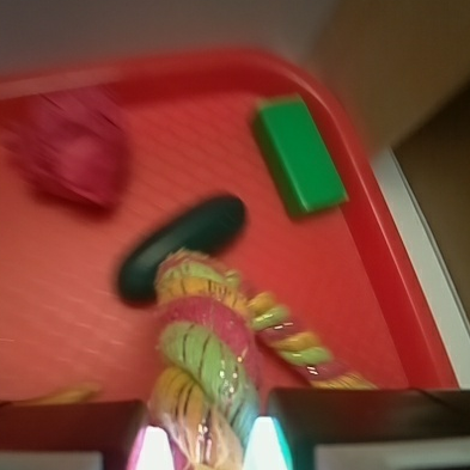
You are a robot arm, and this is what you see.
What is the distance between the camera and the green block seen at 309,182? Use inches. 7.8 in
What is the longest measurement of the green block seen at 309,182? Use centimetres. 6.4 cm
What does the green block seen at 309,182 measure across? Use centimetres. 3.1 cm
